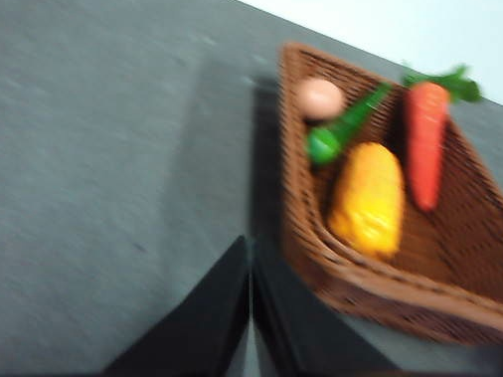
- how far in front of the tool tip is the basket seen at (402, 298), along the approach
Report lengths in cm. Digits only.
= 8.1
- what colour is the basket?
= the basket is brown.
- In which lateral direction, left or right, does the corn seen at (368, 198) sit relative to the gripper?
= right
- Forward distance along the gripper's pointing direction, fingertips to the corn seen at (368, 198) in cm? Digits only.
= 16.0
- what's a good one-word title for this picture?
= produce
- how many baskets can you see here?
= there's just one basket.
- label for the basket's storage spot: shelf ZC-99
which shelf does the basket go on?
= shelf ZC-99
